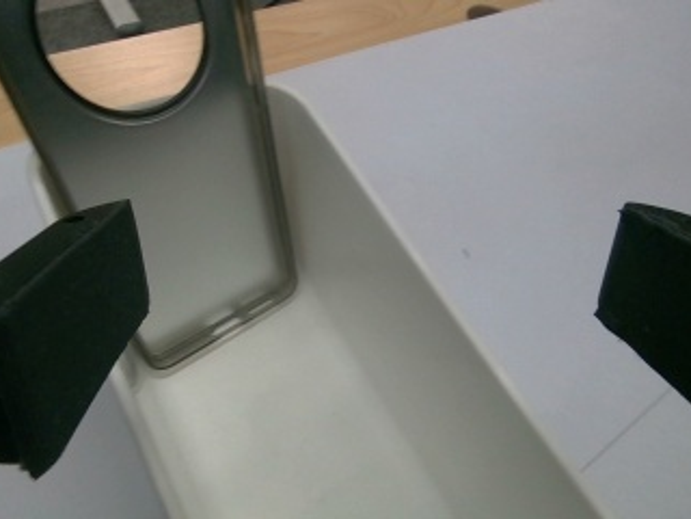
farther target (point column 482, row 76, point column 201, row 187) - point column 482, row 76
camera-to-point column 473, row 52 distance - 37.8 cm
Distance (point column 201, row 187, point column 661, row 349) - 15.8 cm
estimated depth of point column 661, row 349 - 7.8 cm
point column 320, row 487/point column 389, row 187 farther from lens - point column 389, row 187
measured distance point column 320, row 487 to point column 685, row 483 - 17.7 cm
